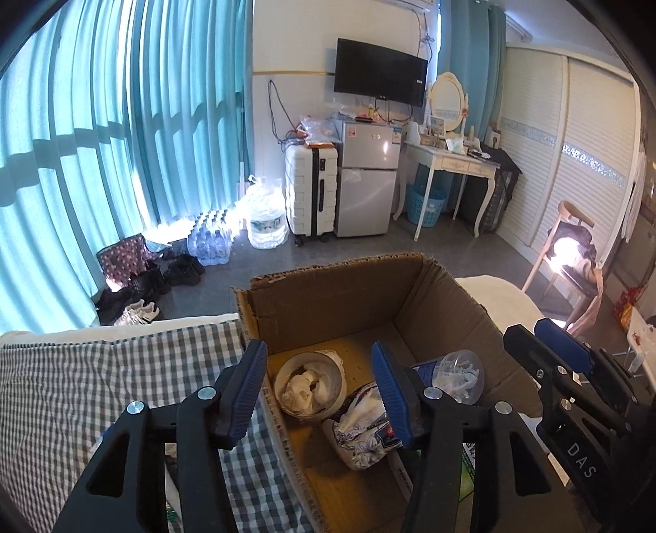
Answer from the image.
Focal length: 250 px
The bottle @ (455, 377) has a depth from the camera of 22 cm.
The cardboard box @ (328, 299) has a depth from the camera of 28 cm.
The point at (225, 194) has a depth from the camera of 178 cm.
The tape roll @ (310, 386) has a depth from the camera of 28 cm.
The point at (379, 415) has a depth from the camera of 22 cm.
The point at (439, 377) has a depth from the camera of 23 cm.
